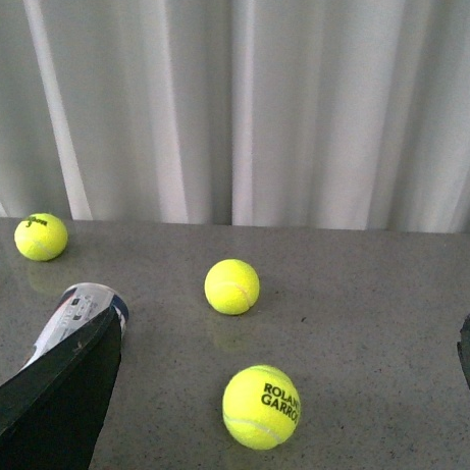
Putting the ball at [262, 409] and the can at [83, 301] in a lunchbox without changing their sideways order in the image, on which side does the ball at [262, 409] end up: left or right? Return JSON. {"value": "right"}
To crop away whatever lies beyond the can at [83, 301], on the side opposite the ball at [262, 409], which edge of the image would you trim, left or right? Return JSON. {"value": "left"}
